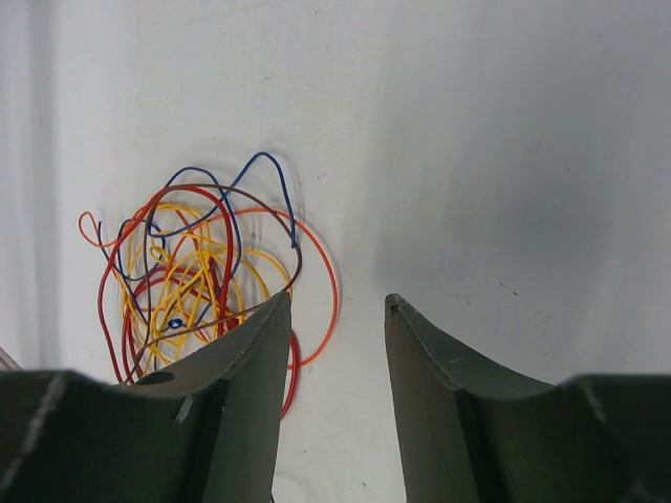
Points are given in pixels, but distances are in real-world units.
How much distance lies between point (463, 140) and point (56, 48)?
1.357ft

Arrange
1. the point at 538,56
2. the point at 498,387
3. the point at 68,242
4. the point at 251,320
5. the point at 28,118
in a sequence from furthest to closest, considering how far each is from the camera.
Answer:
the point at 28,118
the point at 68,242
the point at 538,56
the point at 251,320
the point at 498,387

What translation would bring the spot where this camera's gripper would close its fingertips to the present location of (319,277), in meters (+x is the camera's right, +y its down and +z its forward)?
(-0.010, -0.005, 0.062)

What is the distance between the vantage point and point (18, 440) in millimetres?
31

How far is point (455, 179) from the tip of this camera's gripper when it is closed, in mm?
68

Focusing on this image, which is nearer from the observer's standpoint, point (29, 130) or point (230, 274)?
point (230, 274)

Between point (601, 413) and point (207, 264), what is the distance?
0.821 ft

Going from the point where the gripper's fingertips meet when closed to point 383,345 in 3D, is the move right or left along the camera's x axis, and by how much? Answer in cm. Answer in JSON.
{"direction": "right", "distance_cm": 2.1}

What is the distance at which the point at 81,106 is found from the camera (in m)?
0.360

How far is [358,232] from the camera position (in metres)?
0.195

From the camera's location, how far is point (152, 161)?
29.7 cm

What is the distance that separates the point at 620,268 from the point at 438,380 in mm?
98

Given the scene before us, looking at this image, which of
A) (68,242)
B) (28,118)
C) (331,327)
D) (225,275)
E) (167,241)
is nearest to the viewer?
(331,327)

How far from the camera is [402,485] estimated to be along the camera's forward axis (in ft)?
0.632

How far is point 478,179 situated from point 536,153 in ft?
0.073

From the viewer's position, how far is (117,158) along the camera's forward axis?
0.328 m

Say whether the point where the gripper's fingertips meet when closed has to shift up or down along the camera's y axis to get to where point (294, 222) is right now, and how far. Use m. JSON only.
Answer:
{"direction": "up", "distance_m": 0.033}

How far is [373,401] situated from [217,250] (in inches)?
5.12

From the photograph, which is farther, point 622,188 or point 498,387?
point 622,188

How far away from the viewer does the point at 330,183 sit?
202mm

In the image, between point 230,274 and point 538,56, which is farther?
point 230,274

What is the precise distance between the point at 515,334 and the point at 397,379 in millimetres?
64

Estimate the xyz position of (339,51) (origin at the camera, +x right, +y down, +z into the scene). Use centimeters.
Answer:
(-0.1, -9.5, 19.2)

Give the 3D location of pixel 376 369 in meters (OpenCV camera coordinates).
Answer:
(0.017, 0.055, 0.195)

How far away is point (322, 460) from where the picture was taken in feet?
0.729

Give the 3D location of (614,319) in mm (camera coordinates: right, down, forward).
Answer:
(92, 22, 135)

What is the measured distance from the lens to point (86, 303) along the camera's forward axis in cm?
39.1
